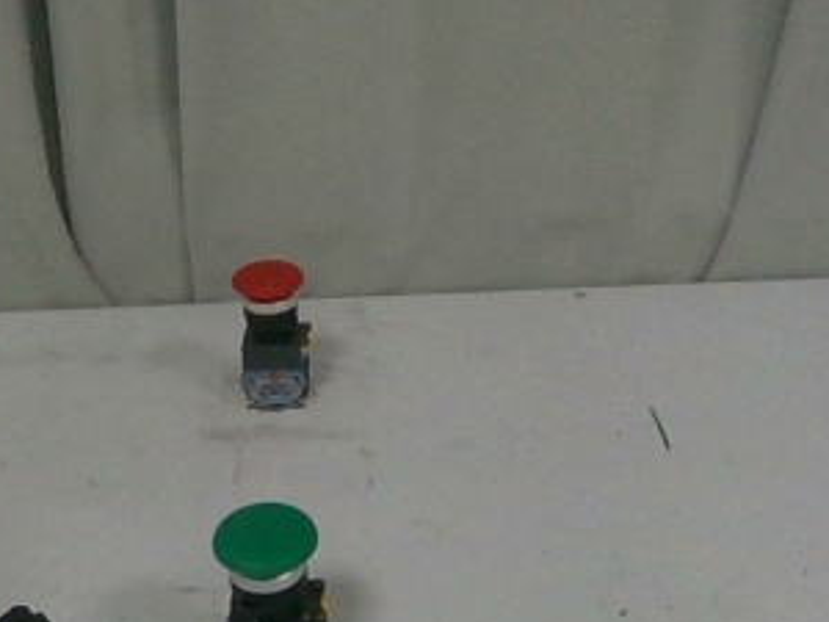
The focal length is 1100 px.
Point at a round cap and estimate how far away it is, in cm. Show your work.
Position in the image: (263, 543)
Edge pixels: (214, 548), (313, 548)
Apparent size = 313 - 214 = 99 px
Physical size ~ 3.5 cm
Depth = focal length * physical size / apparent size = 1100 * 3.5 / 99 = 38.9 cm
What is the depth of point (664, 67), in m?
0.628
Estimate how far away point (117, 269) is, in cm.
70.0
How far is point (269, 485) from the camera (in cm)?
55.2
